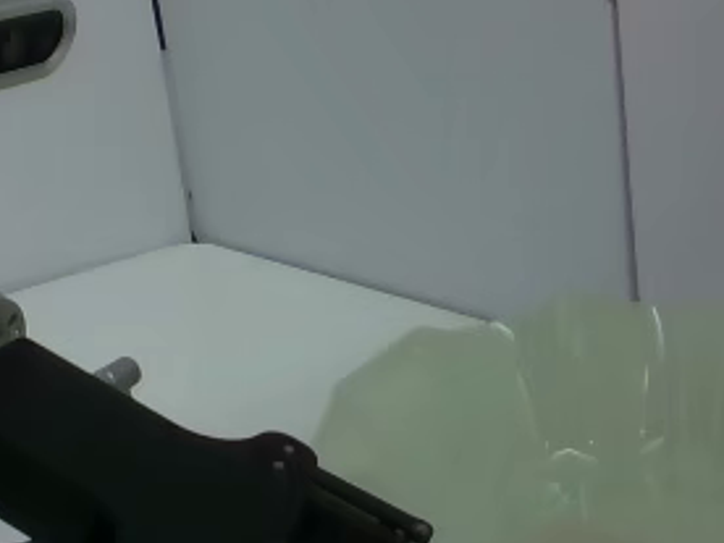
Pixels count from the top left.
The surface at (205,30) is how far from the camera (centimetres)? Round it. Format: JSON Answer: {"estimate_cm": 97}
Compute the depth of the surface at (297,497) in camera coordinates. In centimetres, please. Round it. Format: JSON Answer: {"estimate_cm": 39}
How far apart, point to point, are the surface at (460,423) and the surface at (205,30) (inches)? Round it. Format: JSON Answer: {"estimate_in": 17}
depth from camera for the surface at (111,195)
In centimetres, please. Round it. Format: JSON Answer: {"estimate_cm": 102}
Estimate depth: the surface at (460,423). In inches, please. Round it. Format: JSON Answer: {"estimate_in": 24}
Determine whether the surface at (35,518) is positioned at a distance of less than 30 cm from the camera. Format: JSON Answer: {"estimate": false}
